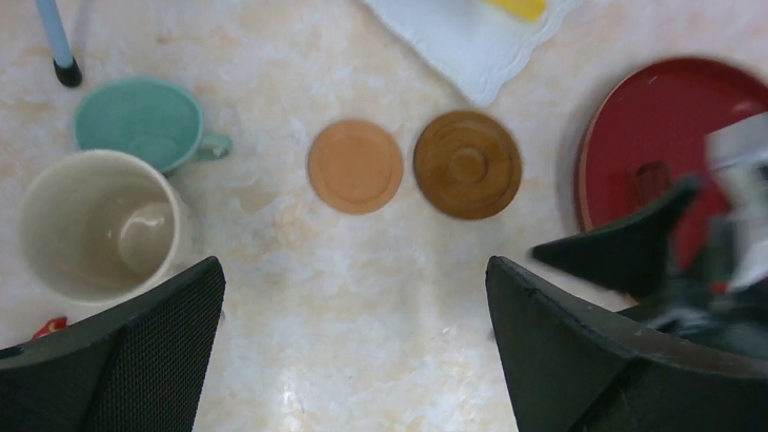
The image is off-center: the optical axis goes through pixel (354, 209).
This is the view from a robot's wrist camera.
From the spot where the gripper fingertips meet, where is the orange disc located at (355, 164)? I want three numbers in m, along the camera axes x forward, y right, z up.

(0.279, 0.000, 0.061)

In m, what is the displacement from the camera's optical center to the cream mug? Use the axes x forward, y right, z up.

(0.360, -0.198, -0.017)

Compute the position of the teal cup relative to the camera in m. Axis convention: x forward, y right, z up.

(0.381, -0.182, 0.079)

